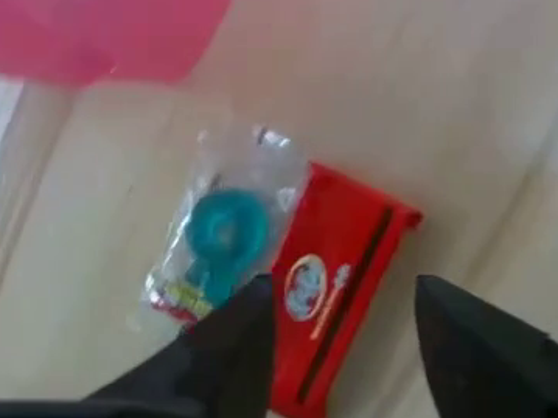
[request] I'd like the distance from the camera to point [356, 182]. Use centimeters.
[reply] 15.5 cm
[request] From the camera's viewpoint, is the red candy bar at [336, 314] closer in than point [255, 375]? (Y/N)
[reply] N
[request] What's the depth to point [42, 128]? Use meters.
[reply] 0.184 m
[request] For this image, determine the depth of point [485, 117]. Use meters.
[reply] 0.144 m
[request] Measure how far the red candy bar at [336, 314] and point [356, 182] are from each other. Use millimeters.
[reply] 41 mm
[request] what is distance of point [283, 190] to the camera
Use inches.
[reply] 6.3 in
